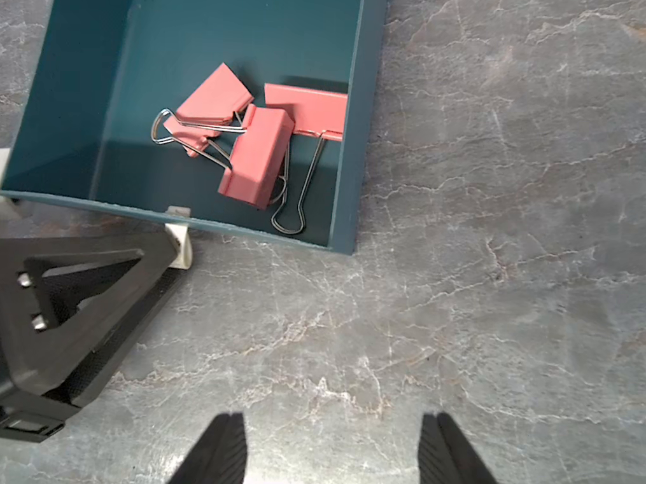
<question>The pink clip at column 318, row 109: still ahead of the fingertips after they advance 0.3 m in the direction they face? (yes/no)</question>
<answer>no</answer>
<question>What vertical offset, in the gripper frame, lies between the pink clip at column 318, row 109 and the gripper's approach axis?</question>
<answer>up: 0.021 m</answer>
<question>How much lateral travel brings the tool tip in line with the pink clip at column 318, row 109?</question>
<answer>left: 0.007 m</answer>
